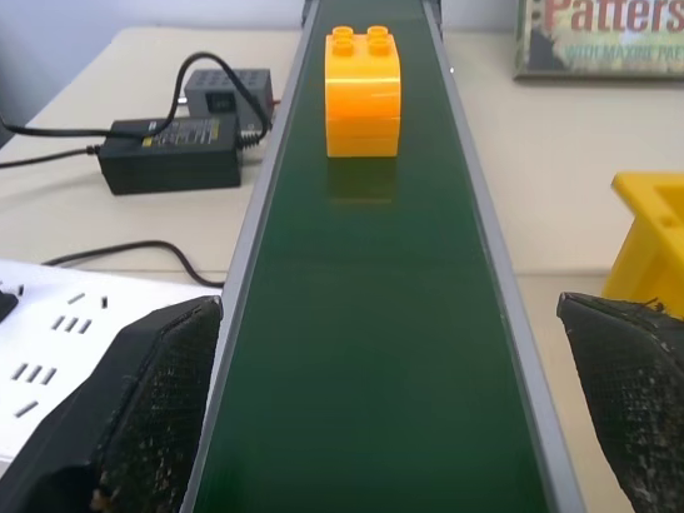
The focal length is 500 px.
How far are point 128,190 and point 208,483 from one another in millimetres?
271

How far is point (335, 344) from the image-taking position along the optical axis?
0.135 metres

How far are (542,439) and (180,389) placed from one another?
0.278 feet

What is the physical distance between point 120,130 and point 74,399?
12.26 inches

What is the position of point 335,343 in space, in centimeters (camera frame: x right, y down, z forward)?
(-0.2, 2.4, 13.5)

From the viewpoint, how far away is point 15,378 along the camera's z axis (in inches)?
7.59

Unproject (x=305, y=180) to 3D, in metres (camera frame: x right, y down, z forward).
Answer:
(-0.014, -0.030, 0.198)

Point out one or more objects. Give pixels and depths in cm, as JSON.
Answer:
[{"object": "block", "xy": [362, 93], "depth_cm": 19.8}]

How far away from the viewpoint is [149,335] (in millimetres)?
74

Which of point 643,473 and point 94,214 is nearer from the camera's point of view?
point 643,473

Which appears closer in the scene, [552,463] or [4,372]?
[552,463]

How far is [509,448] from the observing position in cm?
11.3

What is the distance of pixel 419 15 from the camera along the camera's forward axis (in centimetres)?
38.2

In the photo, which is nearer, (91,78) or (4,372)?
(4,372)

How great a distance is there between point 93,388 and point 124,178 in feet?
0.949

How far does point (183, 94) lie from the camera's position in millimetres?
418

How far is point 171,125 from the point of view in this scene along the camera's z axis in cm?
34.1

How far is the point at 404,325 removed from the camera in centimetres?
14.1
